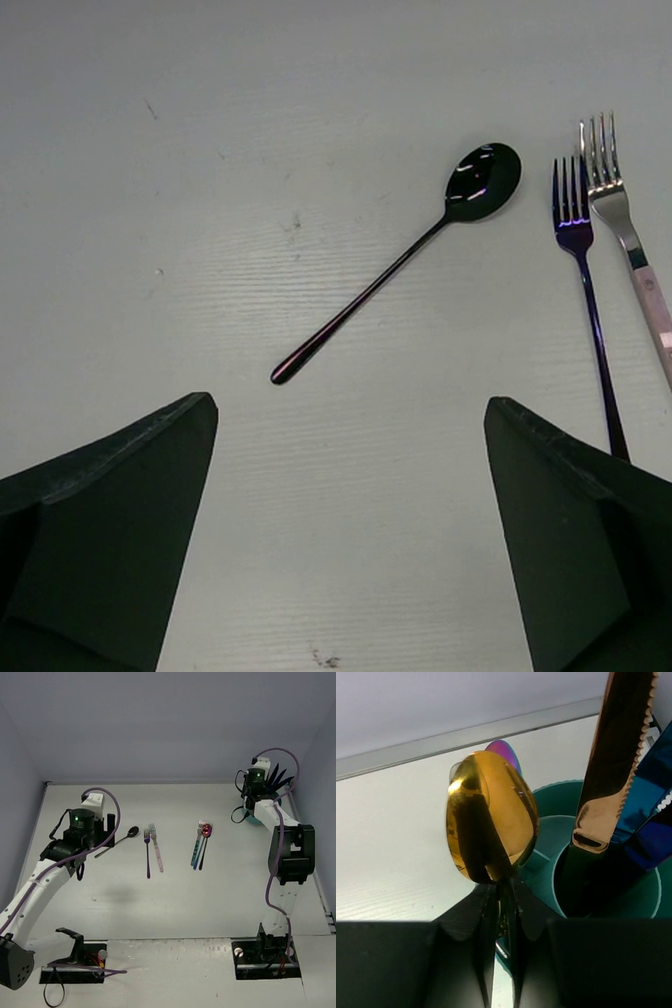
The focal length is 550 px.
| the dark spoon at (397, 266) distance to camera | 35 centimetres |
| estimated depth of the dark purple fork at (576, 238) | 34 centimetres |
| the point at (591, 349) depth from viewpoint | 33 centimetres |
| the pink-handled silver fork at (649, 301) depth from viewpoint | 32 centimetres |
| the point at (658, 45) z-depth | 35 centimetres |
